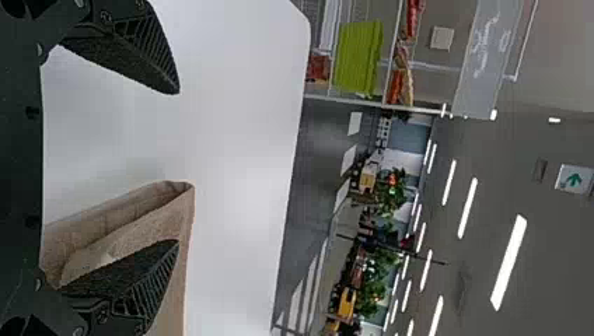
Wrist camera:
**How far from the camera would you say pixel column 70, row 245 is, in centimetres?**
Depth: 20.1 centimetres.

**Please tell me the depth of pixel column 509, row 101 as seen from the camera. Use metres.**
1.882 metres.

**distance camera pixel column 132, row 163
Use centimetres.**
Looks like 25.3 centimetres.

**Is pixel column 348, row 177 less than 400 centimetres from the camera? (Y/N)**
N

